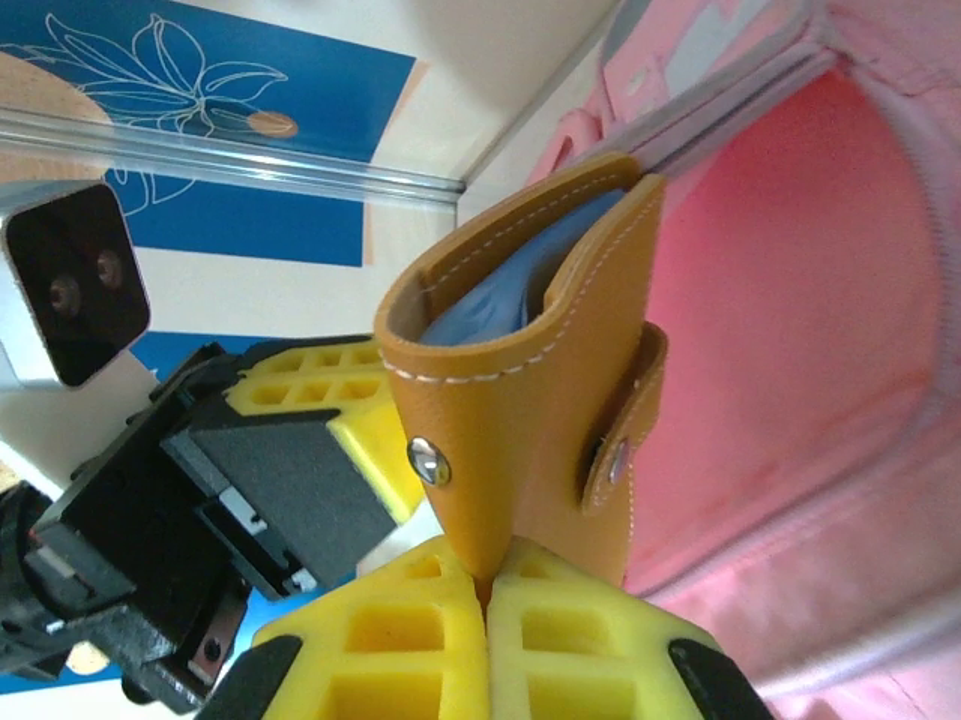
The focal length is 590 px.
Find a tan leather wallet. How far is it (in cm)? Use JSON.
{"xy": [535, 416], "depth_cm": 7.3}
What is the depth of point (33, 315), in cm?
12.8
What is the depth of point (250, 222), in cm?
79.7
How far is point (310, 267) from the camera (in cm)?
81.9
